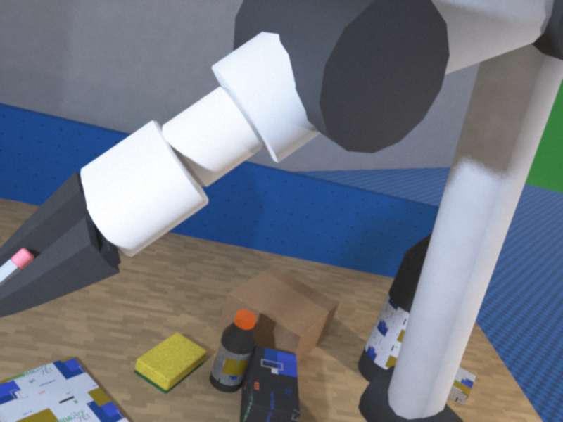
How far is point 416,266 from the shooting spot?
894 millimetres

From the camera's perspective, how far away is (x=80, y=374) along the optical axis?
2.604 ft

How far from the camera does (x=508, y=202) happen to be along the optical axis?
554mm

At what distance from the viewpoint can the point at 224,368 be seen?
2.771 feet

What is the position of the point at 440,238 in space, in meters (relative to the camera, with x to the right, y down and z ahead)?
(0.166, 0.028, 0.600)

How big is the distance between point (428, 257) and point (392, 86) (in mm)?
335

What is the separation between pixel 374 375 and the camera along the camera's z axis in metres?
0.97

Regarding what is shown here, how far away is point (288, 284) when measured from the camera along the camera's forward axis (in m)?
1.05

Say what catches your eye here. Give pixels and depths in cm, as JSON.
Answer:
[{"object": "box", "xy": [281, 311], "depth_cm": 96.2}, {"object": "sponge", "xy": [169, 362], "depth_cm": 84.6}, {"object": "bottle", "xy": [234, 353], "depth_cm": 83.1}]

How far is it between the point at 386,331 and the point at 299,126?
0.68m

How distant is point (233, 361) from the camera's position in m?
0.84

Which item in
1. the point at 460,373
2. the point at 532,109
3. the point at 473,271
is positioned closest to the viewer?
the point at 532,109

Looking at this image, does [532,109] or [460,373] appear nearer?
[532,109]

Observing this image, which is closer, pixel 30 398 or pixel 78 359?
pixel 30 398

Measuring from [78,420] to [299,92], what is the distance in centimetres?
58.4

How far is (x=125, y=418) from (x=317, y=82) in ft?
1.97

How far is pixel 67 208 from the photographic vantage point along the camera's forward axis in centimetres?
36.4

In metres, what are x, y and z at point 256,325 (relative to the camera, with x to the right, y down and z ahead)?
(-0.042, 0.192, 0.954)
